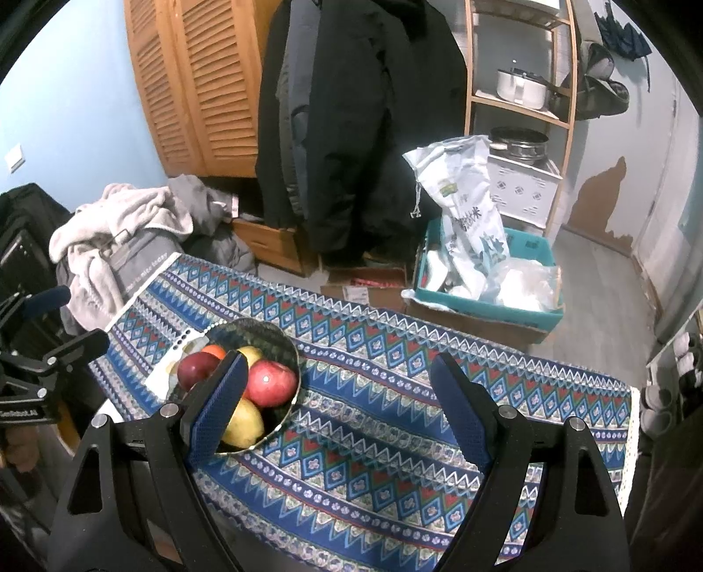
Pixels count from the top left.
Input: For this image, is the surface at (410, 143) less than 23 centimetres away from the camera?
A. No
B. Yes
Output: A
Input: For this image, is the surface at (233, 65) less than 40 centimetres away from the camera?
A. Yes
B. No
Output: B
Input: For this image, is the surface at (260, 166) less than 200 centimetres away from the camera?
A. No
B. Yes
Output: B
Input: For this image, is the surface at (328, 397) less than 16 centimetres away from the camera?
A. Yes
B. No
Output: B
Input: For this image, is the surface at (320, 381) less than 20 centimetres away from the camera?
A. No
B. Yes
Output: A
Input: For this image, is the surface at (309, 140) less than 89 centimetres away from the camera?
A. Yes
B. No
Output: A
